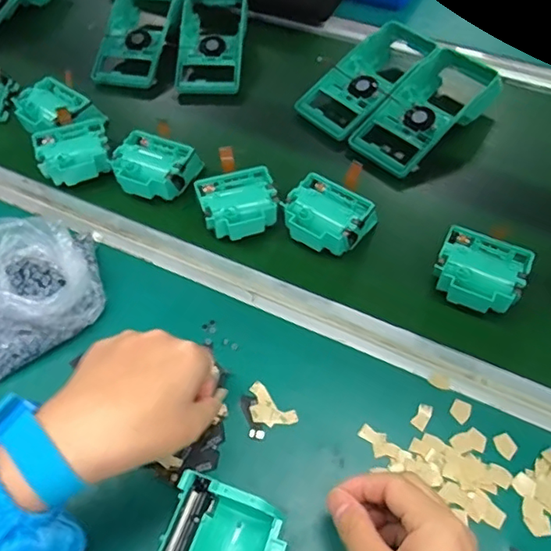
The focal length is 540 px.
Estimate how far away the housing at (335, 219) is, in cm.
52.5
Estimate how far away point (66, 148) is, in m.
0.567
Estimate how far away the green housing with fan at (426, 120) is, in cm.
61.1
